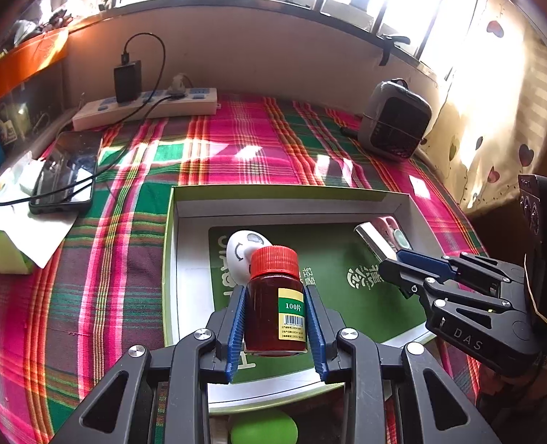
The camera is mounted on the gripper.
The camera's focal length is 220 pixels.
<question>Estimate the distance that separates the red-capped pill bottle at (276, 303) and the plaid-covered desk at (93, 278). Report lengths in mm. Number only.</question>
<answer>142</answer>
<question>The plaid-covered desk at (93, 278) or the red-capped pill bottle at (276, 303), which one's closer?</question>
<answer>red-capped pill bottle</answer>
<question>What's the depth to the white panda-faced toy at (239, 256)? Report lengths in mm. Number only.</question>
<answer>140</answer>
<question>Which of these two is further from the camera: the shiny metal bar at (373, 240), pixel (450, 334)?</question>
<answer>shiny metal bar at (373, 240)</answer>
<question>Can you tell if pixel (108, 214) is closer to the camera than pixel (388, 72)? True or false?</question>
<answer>true</answer>
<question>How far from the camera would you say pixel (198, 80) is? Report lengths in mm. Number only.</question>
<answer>366</answer>
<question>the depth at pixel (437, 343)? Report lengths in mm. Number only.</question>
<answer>146</answer>
